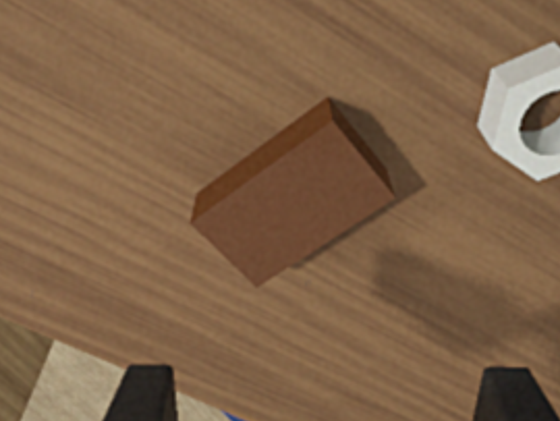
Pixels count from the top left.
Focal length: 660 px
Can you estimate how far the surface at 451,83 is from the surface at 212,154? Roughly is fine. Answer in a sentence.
I get 8 centimetres.
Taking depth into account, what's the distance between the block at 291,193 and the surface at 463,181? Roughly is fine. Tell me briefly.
Roughly 6 centimetres.
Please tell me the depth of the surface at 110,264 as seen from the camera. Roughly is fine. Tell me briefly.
Depth: 23 centimetres.
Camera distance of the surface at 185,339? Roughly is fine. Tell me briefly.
25 centimetres, roughly.
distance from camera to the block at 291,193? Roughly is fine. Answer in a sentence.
That's 20 centimetres.
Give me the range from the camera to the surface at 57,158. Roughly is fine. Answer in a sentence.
I'd say 21 centimetres.
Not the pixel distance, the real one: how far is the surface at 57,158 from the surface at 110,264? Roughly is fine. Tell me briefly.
Around 4 centimetres, point to point.
